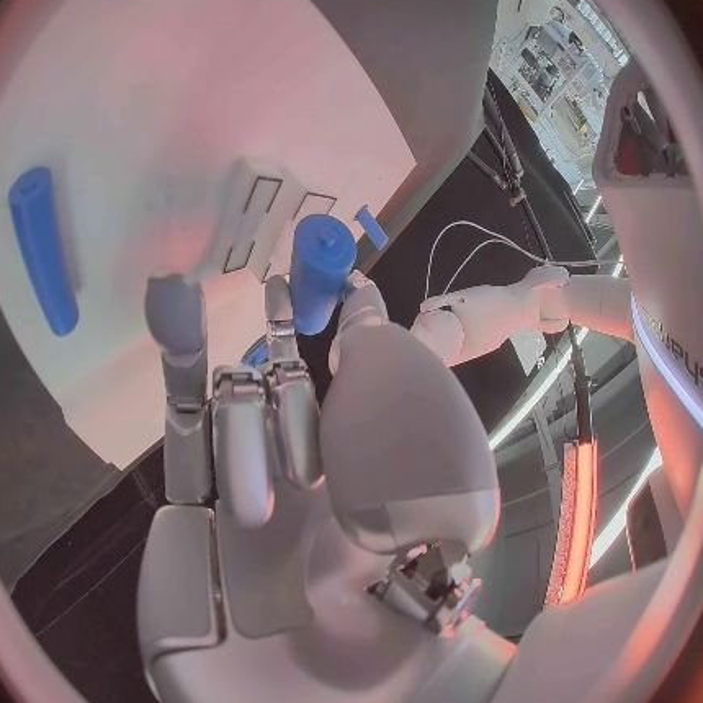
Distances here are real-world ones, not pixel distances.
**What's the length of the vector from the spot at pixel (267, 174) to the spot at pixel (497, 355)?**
~125 cm

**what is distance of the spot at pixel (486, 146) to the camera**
~52 cm

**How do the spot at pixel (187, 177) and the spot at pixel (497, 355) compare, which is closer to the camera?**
the spot at pixel (187, 177)

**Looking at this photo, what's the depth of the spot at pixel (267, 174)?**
~9 cm

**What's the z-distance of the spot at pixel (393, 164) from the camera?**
~21 cm

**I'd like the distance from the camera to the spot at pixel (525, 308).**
~38 cm

